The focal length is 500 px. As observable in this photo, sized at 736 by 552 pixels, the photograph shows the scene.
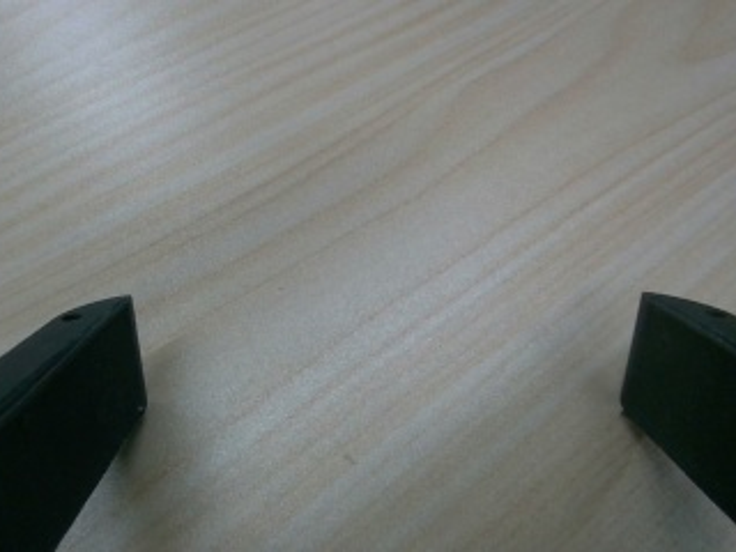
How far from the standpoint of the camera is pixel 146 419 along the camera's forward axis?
9.8cm

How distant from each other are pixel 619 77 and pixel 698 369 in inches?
4.14

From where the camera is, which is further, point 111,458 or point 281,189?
point 281,189

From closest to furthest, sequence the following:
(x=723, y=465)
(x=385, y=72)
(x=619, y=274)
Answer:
(x=723, y=465), (x=619, y=274), (x=385, y=72)

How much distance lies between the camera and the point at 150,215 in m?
0.12

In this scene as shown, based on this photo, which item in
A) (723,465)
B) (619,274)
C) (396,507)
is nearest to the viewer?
(723,465)

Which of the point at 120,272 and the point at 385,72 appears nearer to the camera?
the point at 120,272

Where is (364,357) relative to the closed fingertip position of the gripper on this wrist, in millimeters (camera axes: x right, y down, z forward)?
(-5, 10, -7)

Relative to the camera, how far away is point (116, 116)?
13.2cm

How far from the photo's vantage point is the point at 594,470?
0.10 meters

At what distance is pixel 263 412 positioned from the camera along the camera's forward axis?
0.10 meters

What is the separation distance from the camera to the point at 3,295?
0.11 m

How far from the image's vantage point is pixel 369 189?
126mm

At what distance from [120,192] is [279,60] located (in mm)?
60

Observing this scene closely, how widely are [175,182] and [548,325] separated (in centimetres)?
9.5

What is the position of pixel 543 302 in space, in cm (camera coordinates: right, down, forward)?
(4.0, 0.6, 11.5)

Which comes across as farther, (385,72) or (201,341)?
(385,72)

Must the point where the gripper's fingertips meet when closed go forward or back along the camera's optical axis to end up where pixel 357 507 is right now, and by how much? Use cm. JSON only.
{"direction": "back", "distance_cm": 2.0}

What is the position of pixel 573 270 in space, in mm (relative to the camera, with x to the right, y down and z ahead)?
(48, -1, 119)

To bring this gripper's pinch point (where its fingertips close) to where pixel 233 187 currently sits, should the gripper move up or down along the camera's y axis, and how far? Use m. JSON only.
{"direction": "up", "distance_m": 0.030}

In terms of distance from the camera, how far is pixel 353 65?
0.14 m

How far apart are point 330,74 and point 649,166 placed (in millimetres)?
90

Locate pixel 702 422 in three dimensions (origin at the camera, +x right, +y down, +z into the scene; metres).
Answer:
(0.049, 0.021, 0.075)

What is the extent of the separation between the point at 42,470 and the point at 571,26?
17.5cm

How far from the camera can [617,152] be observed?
0.14 meters

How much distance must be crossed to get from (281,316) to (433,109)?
2.85 inches

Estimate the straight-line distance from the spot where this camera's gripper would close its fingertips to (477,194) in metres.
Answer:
0.04
